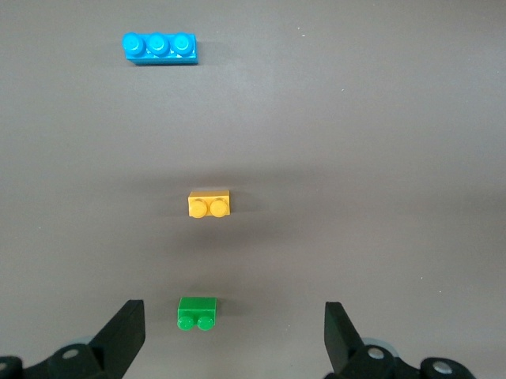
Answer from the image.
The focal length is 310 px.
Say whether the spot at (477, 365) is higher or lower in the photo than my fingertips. lower
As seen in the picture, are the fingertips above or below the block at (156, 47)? below
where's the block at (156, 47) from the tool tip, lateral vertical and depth left: 12.0 centimeters; up: 23.2 centimeters; forward: 25.9 centimeters
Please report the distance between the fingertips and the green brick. 38.4 centimeters
